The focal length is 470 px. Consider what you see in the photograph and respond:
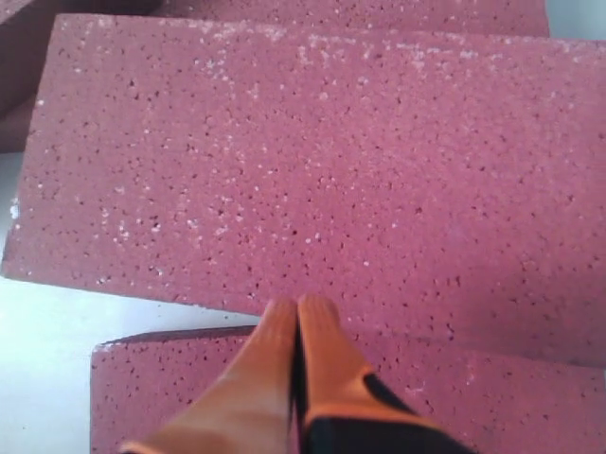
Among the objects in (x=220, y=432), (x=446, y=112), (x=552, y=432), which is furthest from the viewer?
(x=552, y=432)

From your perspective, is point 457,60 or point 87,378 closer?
point 457,60

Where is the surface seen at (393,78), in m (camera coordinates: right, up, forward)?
(0.036, 0.050, 0.183)

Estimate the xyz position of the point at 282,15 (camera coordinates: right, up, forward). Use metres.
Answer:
(-0.010, 0.101, 0.247)

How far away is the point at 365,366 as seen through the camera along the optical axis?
3.32 inches

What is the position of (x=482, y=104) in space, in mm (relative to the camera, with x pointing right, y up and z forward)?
(68, 38, 176)

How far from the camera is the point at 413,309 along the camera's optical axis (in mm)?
168

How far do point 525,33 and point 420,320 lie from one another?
15.3 cm

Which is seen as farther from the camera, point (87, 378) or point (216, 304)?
point (87, 378)

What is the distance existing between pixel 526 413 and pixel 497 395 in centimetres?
1.3

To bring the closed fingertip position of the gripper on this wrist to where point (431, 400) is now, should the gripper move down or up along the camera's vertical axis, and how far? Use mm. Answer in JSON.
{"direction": "down", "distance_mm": 54}

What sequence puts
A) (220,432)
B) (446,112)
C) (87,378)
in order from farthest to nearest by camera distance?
(87,378)
(446,112)
(220,432)

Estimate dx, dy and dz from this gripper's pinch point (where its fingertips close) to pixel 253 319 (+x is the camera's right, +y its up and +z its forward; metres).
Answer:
(-0.028, -0.034, 0.154)

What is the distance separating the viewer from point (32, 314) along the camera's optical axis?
0.966ft

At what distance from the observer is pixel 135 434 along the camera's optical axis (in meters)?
0.22

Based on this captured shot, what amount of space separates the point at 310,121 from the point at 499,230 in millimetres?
81

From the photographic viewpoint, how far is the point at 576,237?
0.16m

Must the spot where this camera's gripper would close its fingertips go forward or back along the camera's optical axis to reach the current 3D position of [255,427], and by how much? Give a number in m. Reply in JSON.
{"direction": "back", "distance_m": 0.056}

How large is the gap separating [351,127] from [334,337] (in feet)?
0.35

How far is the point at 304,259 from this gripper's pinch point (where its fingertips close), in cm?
5.8

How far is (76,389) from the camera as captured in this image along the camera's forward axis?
28.3 centimetres

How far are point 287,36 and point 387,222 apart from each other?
87 mm

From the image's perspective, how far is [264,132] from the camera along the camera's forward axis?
18.7cm

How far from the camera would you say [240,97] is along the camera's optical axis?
0.19 m

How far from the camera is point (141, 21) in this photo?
0.20 metres

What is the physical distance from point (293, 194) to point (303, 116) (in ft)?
0.10
